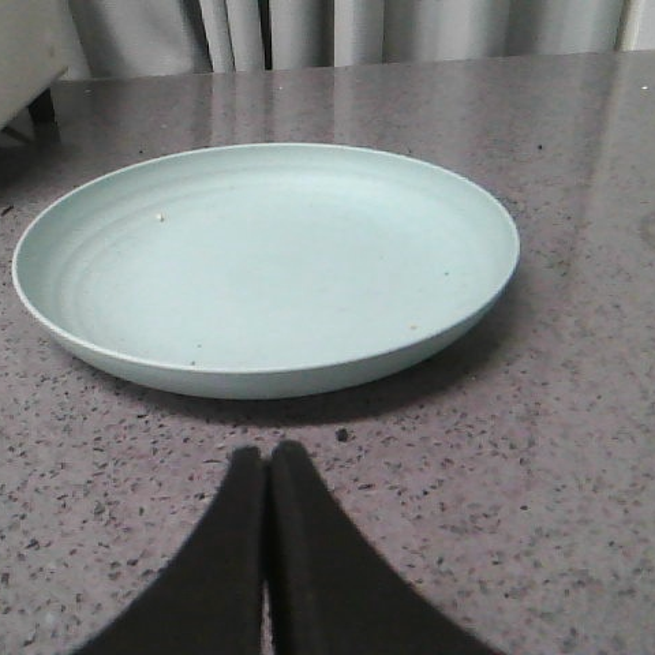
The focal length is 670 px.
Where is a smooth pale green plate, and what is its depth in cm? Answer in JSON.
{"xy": [266, 269], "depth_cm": 29.6}
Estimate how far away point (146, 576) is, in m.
0.171
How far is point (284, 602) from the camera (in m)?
0.081
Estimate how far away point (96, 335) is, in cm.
25.6
